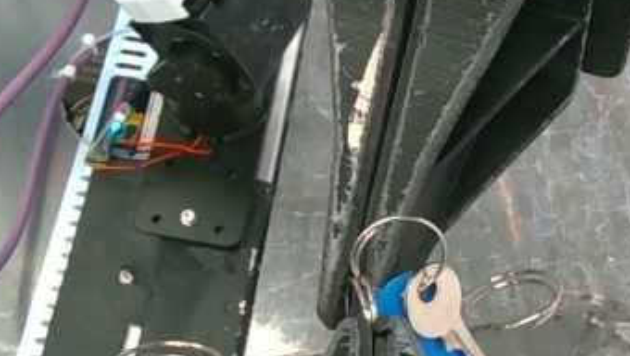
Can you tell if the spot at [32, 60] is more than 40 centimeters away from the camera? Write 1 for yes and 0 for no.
1
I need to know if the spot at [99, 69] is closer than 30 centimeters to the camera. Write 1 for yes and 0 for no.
0
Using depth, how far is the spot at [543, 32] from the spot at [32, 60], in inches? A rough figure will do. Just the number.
18
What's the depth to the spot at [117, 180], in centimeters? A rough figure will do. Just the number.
53
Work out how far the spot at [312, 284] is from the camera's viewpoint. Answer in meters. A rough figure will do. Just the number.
0.51
